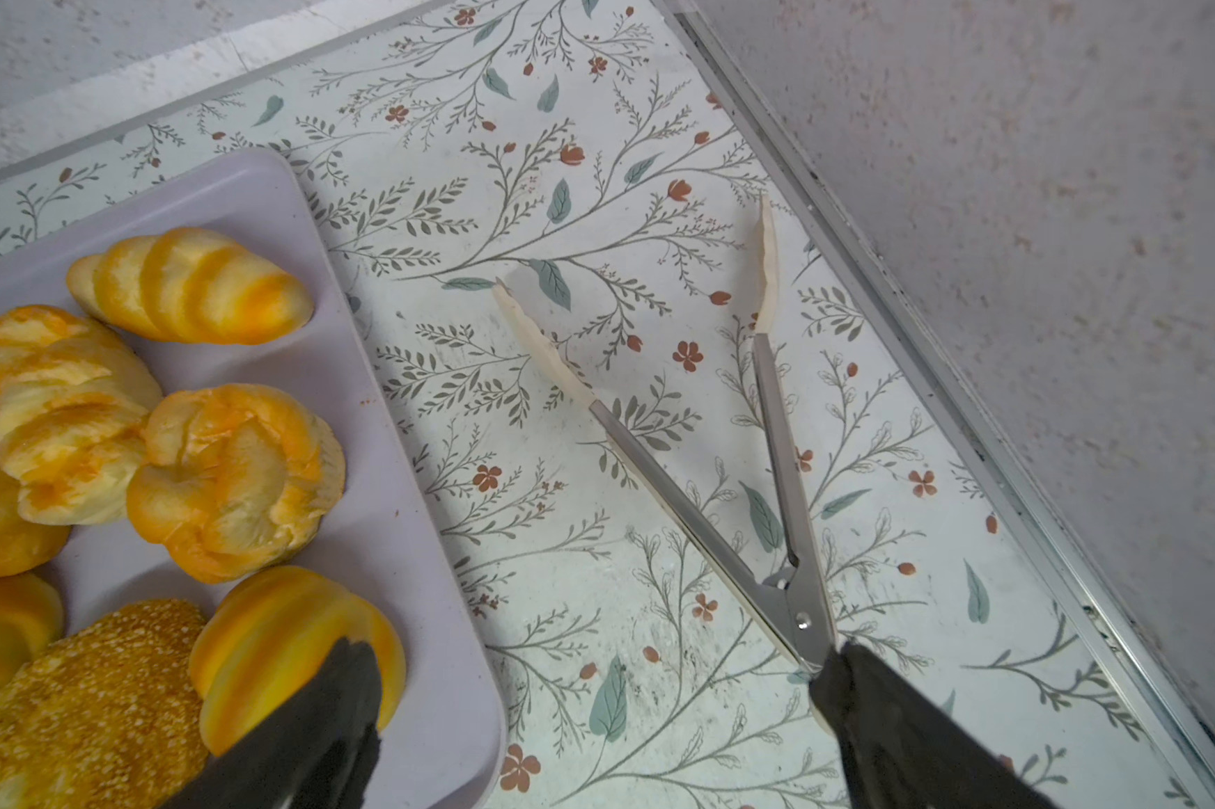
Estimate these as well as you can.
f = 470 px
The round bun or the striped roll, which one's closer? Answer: The round bun
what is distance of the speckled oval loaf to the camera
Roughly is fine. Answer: Approximately 187 mm
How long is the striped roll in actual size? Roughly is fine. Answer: Approximately 125 mm
